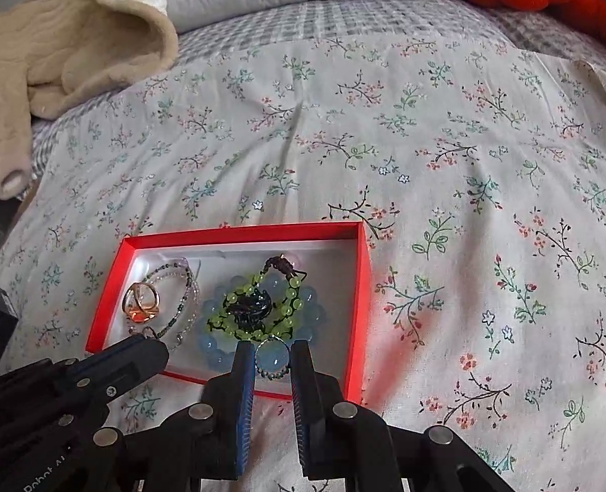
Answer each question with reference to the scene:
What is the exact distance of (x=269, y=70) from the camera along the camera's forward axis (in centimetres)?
37.2

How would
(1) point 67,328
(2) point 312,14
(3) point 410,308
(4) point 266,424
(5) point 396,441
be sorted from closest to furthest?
(5) point 396,441
(4) point 266,424
(3) point 410,308
(1) point 67,328
(2) point 312,14

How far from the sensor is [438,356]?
0.556 ft

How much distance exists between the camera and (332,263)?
0.173 meters

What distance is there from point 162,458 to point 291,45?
45.2cm

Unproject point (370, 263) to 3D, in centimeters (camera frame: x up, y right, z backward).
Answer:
(-1.1, 4.7, -21.4)

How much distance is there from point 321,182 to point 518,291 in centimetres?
17.8

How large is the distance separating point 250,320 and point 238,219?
125 mm

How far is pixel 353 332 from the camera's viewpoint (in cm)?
13.5

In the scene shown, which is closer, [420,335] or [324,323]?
[324,323]

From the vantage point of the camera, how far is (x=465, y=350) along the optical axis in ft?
0.548

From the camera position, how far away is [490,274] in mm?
186

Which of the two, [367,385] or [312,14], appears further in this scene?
[312,14]

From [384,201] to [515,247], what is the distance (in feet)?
0.359

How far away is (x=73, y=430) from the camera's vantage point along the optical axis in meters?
0.074

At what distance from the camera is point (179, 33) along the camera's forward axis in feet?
2.009

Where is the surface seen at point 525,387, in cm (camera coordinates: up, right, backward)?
(-8.3, 14.3, -14.5)

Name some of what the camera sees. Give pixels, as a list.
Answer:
- tan fleece jacket (54,39)
- small beaded ring (272,360)
